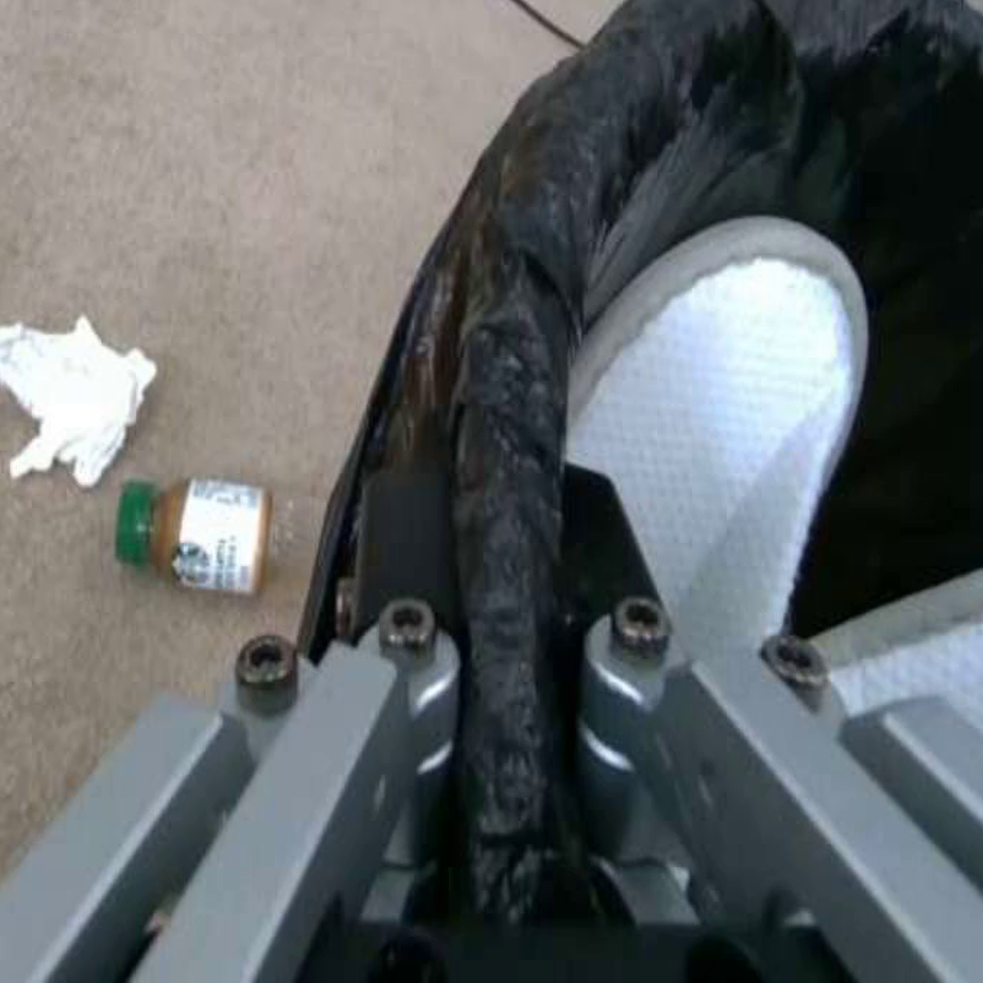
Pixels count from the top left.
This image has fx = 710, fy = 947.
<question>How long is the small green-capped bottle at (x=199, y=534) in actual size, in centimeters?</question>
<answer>9.1 centimeters end to end.</answer>
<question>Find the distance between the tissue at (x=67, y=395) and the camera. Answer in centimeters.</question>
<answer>47.7 centimeters from the camera.</answer>
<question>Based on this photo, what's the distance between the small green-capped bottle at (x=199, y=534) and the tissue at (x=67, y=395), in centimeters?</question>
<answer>Just about 13.0 centimeters.</answer>
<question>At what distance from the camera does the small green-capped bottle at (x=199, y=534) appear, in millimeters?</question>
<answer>It's roughly 432 millimeters from the lens.</answer>
